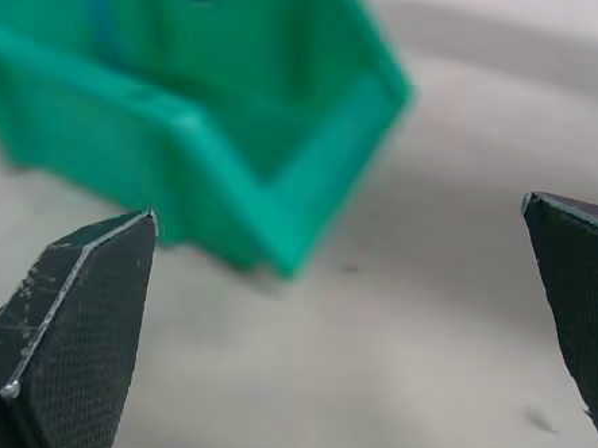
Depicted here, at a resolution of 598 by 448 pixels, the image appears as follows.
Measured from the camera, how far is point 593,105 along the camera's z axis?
28.1 cm

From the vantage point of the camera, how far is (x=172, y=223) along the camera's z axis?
206 millimetres

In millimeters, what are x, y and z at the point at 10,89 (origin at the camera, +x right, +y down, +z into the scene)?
(-114, -53, 205)

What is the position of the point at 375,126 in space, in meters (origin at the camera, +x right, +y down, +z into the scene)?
(0.034, -0.044, 0.236)

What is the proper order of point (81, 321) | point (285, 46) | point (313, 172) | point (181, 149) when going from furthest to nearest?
point (285, 46) > point (313, 172) > point (181, 149) > point (81, 321)

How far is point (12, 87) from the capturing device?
201mm

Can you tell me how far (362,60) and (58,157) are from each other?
13.9 centimetres

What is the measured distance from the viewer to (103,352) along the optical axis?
0.246ft

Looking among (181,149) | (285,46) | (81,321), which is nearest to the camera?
(81,321)

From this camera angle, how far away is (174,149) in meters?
0.174

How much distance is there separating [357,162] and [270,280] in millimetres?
61

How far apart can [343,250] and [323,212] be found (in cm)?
2.1

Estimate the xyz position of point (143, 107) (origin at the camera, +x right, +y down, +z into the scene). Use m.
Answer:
(-0.048, -0.037, 0.164)

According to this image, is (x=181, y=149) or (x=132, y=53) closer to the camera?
(x=181, y=149)

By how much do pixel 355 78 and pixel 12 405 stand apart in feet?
0.698

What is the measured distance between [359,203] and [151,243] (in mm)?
143

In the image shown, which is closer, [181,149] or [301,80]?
[181,149]

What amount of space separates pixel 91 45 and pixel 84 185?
83mm

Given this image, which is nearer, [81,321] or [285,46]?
[81,321]

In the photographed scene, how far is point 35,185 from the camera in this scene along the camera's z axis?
0.765 feet

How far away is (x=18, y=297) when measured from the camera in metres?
0.065

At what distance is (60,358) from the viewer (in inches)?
2.49

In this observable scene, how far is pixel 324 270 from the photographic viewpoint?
8.12 inches
